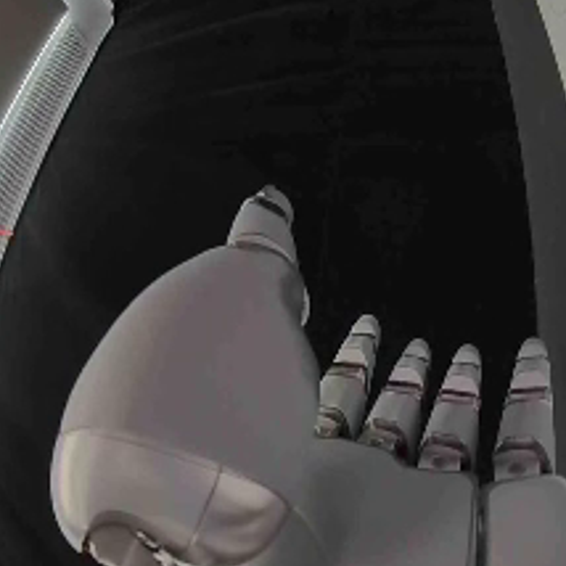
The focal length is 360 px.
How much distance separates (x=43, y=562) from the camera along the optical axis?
0.636m

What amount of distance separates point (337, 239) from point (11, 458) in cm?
88.8

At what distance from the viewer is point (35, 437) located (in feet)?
2.376

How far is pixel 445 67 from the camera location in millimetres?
618

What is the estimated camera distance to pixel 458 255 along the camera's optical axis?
52.1 cm

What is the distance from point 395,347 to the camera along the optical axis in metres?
0.525

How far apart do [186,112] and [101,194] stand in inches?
11.06

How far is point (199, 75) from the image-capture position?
0.859 m

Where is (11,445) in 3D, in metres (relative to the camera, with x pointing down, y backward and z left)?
(0.349, -0.743, 0.678)

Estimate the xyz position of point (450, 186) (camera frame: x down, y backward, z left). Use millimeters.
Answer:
(-123, -554, -279)

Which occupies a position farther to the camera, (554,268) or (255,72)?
(255,72)

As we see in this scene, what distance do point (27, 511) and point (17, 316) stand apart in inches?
16.59

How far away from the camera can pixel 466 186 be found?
54.3 centimetres

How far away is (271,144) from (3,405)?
2.879 feet

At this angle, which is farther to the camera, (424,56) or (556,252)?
(424,56)

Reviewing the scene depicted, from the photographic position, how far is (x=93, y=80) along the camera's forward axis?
106.4 centimetres

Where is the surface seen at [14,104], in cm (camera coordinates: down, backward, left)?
(-45.6, -96.5, 91.7)

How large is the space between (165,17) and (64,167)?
0.509m

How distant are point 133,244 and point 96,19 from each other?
35.42 inches

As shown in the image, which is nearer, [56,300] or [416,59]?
[416,59]

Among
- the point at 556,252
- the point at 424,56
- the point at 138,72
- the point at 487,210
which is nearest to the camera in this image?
the point at 556,252

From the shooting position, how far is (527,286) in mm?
469

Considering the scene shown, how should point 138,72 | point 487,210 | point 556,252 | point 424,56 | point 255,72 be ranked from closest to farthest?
point 556,252
point 487,210
point 424,56
point 255,72
point 138,72
